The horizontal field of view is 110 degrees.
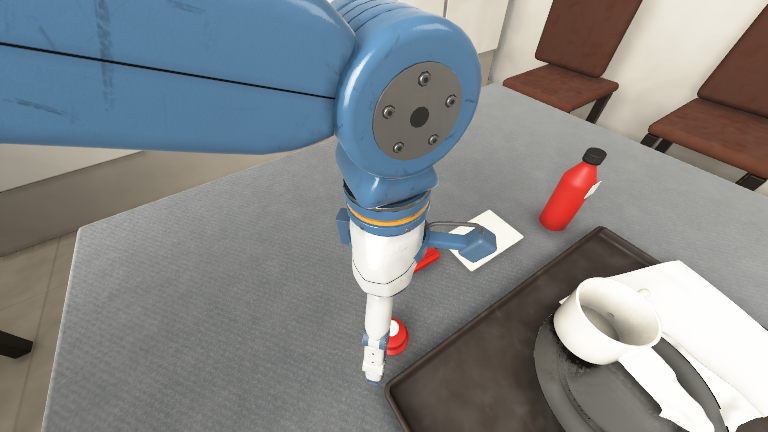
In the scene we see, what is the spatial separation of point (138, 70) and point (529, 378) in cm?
47.4

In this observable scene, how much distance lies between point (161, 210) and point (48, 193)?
4.816ft

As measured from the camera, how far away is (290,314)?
44.4 cm

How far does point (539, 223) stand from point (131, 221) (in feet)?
2.86

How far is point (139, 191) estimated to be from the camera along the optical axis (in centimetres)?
163.0

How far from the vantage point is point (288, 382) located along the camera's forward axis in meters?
0.38

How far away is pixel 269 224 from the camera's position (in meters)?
0.58

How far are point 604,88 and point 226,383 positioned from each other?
2.20 m

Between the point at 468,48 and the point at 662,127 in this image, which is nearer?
the point at 468,48

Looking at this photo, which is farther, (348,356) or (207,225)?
(207,225)

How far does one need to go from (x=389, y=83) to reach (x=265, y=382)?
16.92 inches

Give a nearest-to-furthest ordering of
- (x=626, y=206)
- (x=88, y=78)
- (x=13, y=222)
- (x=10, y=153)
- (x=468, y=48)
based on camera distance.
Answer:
(x=88, y=78)
(x=468, y=48)
(x=626, y=206)
(x=10, y=153)
(x=13, y=222)

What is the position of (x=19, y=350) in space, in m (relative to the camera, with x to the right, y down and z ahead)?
(-1.468, 0.542, 1.098)

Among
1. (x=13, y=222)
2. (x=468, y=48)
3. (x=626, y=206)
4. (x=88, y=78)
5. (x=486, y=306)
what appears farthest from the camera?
(x=13, y=222)

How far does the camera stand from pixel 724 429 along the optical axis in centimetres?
30.2

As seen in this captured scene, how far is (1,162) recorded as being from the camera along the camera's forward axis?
123.3 centimetres

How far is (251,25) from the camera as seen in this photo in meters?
0.08

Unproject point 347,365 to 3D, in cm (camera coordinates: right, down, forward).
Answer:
(-5.2, 21.4, 39.1)

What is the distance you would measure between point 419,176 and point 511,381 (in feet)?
1.19

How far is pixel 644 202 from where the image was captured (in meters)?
0.59

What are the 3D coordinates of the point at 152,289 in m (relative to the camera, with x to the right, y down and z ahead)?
(-0.410, 0.130, 0.483)

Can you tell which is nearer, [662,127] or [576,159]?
[576,159]

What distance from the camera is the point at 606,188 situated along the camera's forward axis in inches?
24.45
